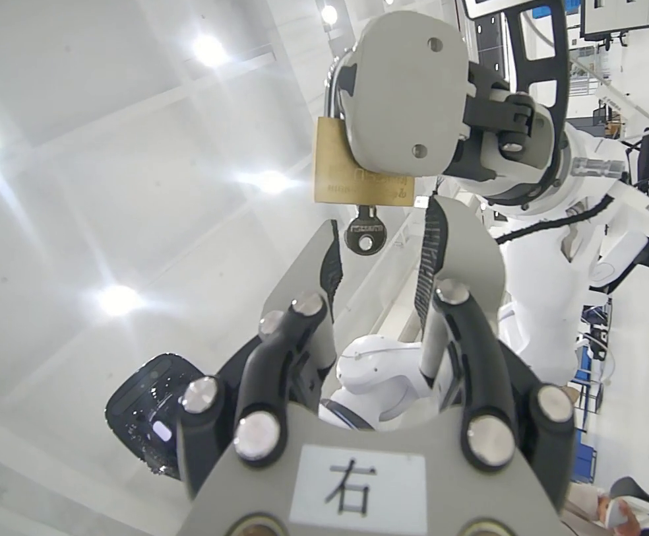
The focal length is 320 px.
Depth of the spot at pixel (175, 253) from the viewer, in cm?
That's 457.9 cm.
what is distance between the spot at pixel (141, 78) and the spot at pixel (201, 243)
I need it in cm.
Around 224.1 cm, point to point.
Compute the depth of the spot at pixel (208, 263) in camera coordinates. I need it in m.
Approximately 4.893 m.
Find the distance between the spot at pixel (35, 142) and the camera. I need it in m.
Roughly 3.271 m from the viewpoint.
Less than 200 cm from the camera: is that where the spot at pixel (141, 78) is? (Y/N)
N
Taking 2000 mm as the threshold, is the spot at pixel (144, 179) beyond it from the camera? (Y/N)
Y
